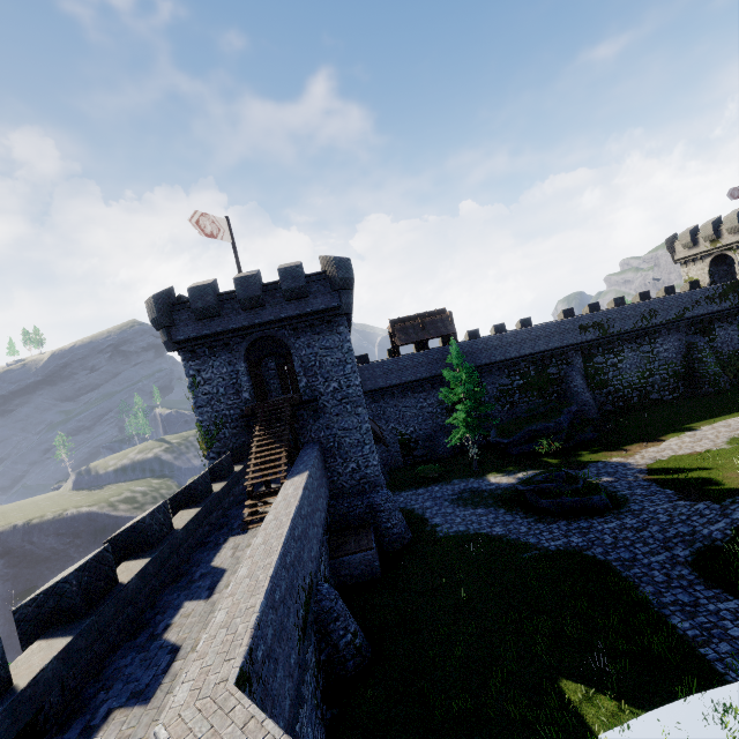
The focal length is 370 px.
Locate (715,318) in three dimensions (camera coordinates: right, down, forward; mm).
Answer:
(35273, -5241, 37688)

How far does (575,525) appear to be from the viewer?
61.6 feet

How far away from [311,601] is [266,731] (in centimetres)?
689

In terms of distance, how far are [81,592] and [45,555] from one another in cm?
9303

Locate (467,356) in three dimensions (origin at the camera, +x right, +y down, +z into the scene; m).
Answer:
(9.56, -1.30, 36.19)

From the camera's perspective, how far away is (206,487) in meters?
15.4

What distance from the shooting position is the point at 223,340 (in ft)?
69.5

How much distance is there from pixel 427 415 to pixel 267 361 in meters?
16.5

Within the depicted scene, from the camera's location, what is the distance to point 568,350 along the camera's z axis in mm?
36906

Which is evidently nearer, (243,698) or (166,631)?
(243,698)

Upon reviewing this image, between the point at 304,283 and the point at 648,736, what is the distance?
2115 cm

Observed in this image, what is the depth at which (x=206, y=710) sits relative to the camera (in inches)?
201

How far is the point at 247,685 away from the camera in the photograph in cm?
586

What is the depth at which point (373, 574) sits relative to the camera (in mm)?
18672

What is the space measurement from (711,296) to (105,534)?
10595 centimetres

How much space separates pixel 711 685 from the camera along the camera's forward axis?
1013cm

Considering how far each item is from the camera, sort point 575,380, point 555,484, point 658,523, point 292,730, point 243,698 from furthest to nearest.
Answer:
point 575,380 > point 555,484 > point 658,523 > point 292,730 > point 243,698

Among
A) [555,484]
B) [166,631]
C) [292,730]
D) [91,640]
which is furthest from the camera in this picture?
[555,484]

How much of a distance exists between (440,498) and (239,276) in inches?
774

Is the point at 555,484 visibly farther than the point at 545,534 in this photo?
Yes

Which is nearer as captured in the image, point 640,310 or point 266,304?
point 266,304

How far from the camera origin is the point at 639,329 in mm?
37125

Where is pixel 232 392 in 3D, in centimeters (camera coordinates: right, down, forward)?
(-802, 132, 2166)
